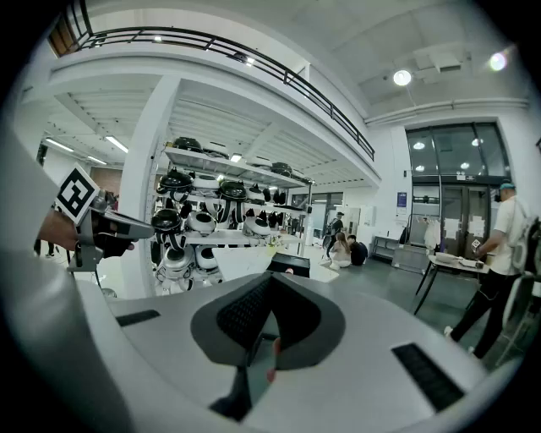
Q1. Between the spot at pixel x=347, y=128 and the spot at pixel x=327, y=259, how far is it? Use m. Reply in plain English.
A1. Between the spot at pixel x=327, y=259 and the spot at pixel x=347, y=128, the distance is 3.91 m.

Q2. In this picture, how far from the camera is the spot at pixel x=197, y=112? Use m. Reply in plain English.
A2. By my estimate, the spot at pixel x=197, y=112 is 1.72 m from the camera.

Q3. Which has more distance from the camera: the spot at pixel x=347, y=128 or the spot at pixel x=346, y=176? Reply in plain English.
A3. Given the spot at pixel x=346, y=176 and the spot at pixel x=347, y=128, the farther one from the lens is the spot at pixel x=346, y=176.

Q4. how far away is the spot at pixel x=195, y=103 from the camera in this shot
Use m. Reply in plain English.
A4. From where the picture was taken, the spot at pixel x=195, y=103 is about 1.50 m away.

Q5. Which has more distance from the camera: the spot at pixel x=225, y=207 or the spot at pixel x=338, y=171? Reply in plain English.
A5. Checking the spot at pixel x=338, y=171 against the spot at pixel x=225, y=207, the farther from the camera turns out to be the spot at pixel x=338, y=171.

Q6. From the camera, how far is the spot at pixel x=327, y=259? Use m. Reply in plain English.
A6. Seen from the camera, the spot at pixel x=327, y=259 lies at a depth of 3.85 m.

